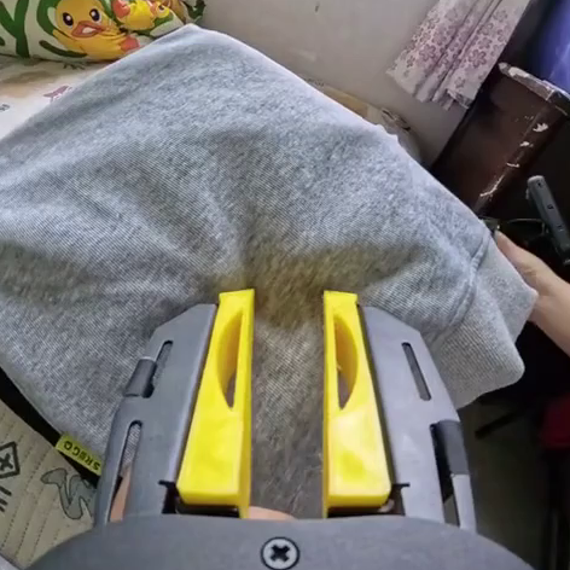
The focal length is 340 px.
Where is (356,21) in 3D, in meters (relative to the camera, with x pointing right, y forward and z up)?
(0.262, 1.014, 0.971)

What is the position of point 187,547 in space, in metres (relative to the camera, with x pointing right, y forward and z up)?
(-0.016, 0.044, -0.043)

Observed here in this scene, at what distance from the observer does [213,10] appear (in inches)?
43.97

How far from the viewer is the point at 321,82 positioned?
1.204 metres

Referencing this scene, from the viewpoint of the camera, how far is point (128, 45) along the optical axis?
869 mm

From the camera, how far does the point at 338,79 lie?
1.175m

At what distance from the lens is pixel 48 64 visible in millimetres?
788

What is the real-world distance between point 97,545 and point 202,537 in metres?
0.019

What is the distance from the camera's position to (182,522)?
0.048m

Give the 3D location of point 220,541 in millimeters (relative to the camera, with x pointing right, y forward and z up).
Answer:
(-11, 46, -42)

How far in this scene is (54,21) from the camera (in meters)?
0.664

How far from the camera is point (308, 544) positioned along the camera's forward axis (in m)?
0.046

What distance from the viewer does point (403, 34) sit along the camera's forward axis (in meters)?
0.979
